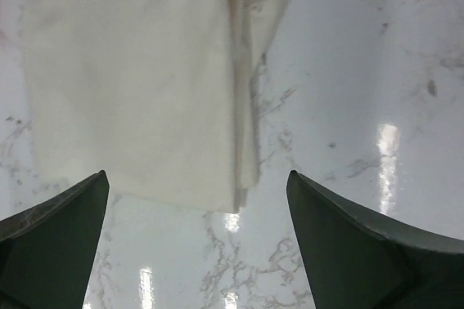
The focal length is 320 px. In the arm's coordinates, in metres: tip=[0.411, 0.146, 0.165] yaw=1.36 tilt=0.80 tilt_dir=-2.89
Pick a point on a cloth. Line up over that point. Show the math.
Cloth: at (141, 58)
Going straight down, the gripper lands at: (269, 132)
Gap right in the picture ≈ -0.115 m
Gap up in the picture ≈ 0.068 m
Picture right, in the arm's axes = (cos(yaw), sin(yaw)) = (cos(1.36), sin(1.36)) = (0.209, 0.978)
Picture up, in the arm's axes = (-sin(yaw), cos(yaw)) = (-0.978, 0.209)
Move = gap right · picture right + gap up · picture up = -0.115 · (0.209, 0.978) + 0.068 · (-0.978, 0.209) = (-0.091, -0.098) m
Target = tip + move = (0.411, 0.146) + (-0.091, -0.098) = (0.320, 0.048) m
Distance to move = √((-0.091)² + (-0.098)²) = 0.134 m
Lined up already (within 0.02 m)? 0.134 ≥ 0.02, so no
